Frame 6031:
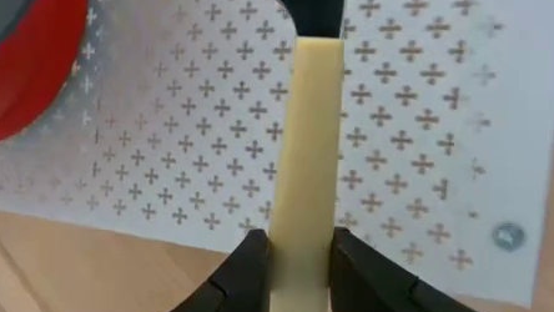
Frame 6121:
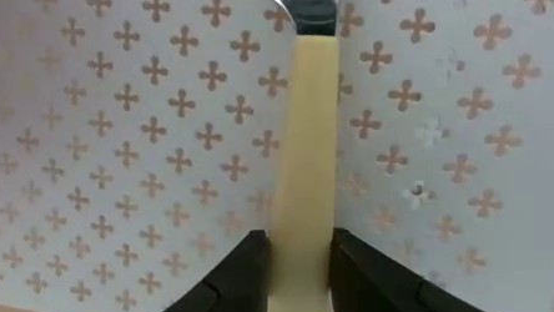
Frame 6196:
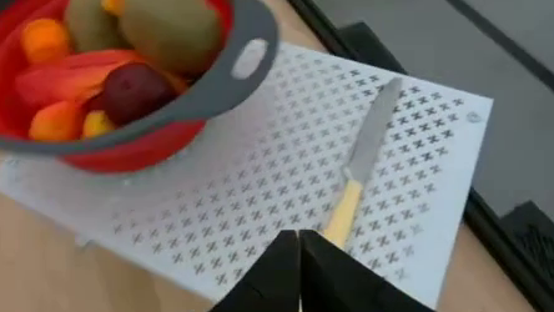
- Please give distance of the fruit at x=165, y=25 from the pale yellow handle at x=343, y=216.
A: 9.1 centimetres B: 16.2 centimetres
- B
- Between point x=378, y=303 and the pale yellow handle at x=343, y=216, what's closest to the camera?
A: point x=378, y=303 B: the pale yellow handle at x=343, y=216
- A
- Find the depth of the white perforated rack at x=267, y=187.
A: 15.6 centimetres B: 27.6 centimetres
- B
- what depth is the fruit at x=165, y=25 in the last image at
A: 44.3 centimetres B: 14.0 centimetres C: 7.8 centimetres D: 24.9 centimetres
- D
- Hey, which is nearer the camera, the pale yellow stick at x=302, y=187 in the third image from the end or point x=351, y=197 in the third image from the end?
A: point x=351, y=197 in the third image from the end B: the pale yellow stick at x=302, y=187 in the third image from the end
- B
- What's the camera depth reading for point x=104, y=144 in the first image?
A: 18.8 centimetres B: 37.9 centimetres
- A
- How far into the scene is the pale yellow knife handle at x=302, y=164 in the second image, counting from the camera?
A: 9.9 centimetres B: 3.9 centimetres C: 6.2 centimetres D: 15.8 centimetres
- A
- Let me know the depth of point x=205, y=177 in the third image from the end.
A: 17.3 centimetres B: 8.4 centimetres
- A
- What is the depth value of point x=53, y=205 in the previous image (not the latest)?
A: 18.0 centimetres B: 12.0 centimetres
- B
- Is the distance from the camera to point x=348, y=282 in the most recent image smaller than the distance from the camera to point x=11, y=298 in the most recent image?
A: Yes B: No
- A
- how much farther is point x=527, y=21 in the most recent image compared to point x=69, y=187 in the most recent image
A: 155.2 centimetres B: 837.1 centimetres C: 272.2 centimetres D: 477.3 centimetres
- A
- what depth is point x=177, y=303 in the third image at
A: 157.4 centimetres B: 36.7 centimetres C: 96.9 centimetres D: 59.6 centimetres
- B
